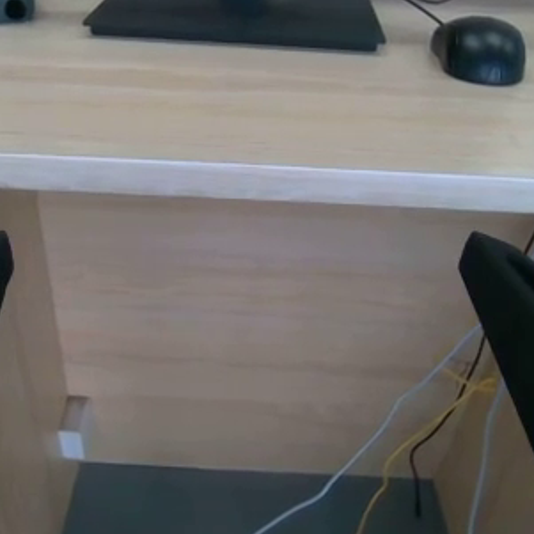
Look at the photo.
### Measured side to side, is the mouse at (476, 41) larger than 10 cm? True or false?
False.

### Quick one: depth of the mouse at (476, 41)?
379 mm.

